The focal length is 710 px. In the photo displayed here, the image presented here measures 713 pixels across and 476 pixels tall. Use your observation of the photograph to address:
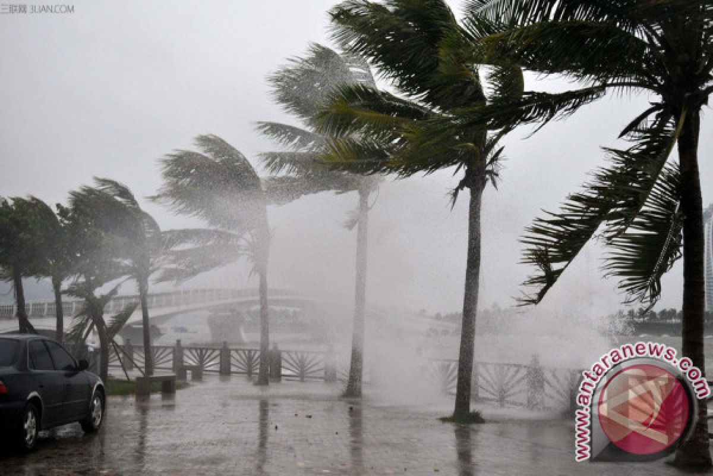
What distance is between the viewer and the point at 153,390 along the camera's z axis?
21297 mm

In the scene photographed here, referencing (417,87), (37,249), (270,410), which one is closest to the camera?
(417,87)

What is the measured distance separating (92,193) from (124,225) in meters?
1.68

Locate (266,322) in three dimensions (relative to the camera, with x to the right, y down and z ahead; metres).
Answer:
(-3.44, 3.21, 27.08)

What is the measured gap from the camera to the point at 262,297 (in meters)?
26.8

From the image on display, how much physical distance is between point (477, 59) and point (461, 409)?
26.5ft

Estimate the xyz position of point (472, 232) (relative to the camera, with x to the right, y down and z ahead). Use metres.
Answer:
(2.49, -0.12, 15.29)

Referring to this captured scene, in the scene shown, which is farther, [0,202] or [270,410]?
[0,202]

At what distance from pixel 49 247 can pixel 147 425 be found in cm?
1231

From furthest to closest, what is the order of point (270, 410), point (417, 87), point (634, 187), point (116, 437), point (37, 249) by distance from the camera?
point (37, 249), point (270, 410), point (417, 87), point (116, 437), point (634, 187)

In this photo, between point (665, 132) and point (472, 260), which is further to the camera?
point (472, 260)

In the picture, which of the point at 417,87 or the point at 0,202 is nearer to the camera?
the point at 417,87

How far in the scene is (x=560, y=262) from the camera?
8.71 meters

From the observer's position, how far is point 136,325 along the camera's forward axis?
75125 mm

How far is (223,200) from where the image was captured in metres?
25.5

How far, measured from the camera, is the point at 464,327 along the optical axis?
15.1 meters

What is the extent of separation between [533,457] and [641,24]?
6.04 metres

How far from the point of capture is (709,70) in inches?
362

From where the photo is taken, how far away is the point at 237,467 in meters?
8.60

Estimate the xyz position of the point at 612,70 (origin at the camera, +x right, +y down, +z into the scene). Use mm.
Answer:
(3434, -2245, 9523)

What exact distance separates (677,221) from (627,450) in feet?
10.1

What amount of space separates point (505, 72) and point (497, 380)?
12001 mm

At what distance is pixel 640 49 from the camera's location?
9.09 meters
